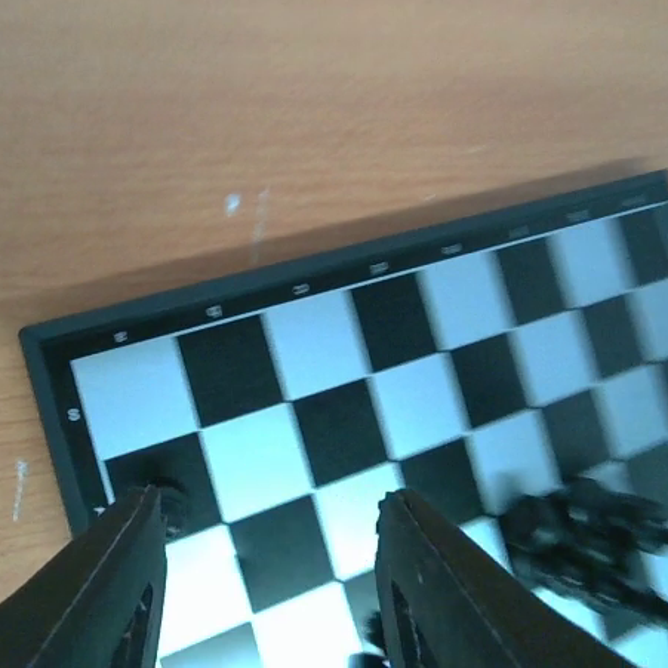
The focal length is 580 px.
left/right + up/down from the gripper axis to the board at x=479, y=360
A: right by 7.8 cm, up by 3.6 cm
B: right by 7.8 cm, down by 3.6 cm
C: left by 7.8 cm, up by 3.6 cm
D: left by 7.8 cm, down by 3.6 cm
B: right by 7.8 cm, down by 3.6 cm
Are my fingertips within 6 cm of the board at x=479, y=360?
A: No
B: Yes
A: No
